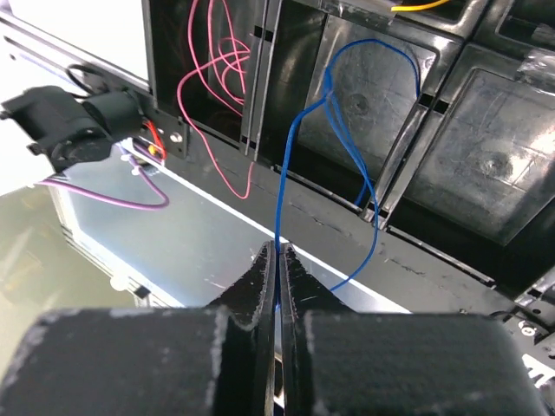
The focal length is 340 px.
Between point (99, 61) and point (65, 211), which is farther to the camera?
point (65, 211)

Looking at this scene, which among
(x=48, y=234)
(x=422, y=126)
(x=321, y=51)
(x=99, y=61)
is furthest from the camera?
(x=48, y=234)

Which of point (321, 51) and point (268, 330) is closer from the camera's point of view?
point (268, 330)

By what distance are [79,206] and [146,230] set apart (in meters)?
0.238

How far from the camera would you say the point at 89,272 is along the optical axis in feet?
7.491

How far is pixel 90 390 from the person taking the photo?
3.0 cm

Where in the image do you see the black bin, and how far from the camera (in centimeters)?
(381,121), 30.0 centimeters

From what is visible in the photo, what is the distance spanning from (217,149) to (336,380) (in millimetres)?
415

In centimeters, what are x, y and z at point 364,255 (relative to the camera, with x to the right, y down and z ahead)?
(9.5, 5.1, 38.7)

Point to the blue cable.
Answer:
(284, 178)

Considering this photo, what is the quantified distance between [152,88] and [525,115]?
319mm

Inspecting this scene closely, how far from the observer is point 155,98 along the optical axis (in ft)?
1.096

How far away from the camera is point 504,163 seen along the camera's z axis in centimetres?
26.5

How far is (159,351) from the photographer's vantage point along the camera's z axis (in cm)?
3.2

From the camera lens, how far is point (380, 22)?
18.9 cm

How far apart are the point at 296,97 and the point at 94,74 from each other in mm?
334

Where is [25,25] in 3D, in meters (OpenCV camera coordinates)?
(-0.395, -0.285, 0.519)

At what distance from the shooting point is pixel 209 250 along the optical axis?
557mm

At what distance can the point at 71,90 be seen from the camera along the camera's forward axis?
1.767ft
